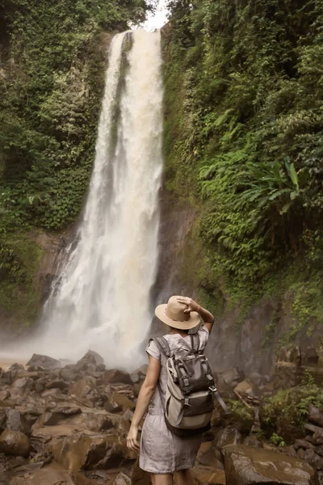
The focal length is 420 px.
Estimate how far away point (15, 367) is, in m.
9.070
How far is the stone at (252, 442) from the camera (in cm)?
507.8
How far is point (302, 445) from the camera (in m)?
4.730
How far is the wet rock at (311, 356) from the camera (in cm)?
621.5
